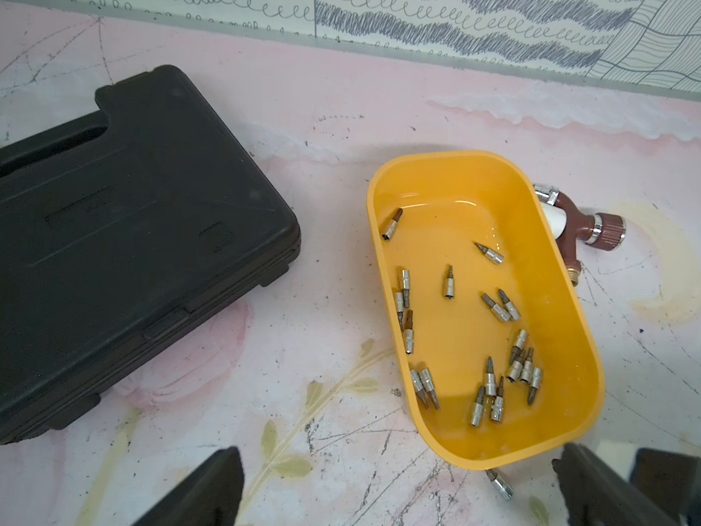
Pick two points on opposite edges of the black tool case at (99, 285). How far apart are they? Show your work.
True size: about 19.4 cm
Edges: (43, 132), (131, 370)
Size in the image = sqrt((131 - 43)^2 + (370 - 132)^2) = 254 px
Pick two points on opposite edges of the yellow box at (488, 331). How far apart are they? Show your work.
True size: about 24.5 cm
Edges: (434, 153), (527, 456)
Size in the image = sqrt((527 - 434)^2 + (456 - 153)^2) = 317 px
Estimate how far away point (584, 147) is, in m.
0.454
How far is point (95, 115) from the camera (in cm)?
27.7
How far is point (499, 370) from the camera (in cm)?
32.2
